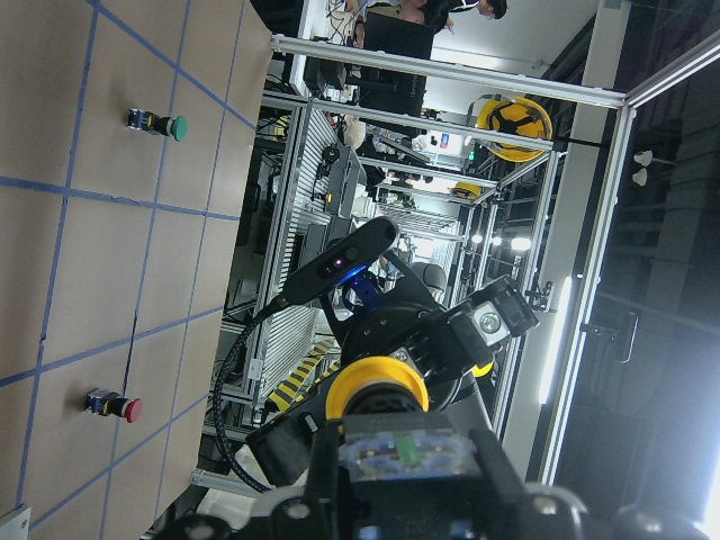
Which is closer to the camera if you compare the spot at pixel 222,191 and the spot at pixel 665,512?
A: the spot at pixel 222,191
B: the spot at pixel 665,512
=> B
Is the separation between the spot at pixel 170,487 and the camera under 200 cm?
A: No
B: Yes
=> B
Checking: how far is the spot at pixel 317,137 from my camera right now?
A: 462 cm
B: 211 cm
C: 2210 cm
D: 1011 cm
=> B
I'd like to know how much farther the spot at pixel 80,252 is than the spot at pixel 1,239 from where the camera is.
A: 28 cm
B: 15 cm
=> B
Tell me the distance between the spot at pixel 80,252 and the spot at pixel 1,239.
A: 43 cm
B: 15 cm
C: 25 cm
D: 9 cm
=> B
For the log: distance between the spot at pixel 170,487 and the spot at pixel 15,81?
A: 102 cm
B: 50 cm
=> A
